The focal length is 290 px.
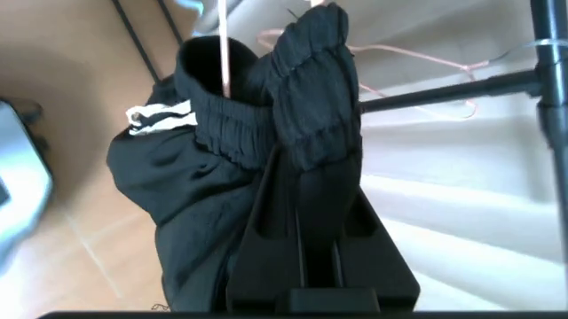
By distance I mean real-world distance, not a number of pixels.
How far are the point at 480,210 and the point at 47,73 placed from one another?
4.374ft

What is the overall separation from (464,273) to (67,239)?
1.276 meters

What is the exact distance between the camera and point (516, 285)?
0.574 metres

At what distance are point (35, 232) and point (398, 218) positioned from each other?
1202 millimetres

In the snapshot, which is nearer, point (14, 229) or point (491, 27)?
point (491, 27)

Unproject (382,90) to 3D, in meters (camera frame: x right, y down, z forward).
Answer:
(0.230, -0.159, 0.660)

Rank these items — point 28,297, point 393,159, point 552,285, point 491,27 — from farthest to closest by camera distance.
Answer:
point 28,297, point 393,159, point 552,285, point 491,27

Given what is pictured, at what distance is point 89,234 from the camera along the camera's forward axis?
1.068 metres

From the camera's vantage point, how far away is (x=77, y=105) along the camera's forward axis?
102.0 cm

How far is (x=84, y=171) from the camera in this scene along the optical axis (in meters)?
1.046

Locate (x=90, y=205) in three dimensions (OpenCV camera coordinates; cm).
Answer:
(-72.6, 17.3, 106.3)

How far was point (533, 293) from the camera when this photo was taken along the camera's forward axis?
1.810 feet

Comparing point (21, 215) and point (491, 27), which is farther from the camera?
point (21, 215)

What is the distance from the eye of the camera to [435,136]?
58.7 centimetres

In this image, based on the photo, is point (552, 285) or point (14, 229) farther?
point (14, 229)

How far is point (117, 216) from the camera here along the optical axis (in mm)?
1114

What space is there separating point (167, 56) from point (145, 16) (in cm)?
16.5

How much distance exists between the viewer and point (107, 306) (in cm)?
110.8

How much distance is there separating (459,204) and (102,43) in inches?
49.34

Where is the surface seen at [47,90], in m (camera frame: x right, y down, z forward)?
(-0.813, -0.237, 0.972)

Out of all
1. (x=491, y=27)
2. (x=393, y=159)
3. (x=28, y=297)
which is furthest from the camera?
(x=28, y=297)

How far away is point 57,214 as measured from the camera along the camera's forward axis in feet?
3.322

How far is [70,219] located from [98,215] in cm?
8.9
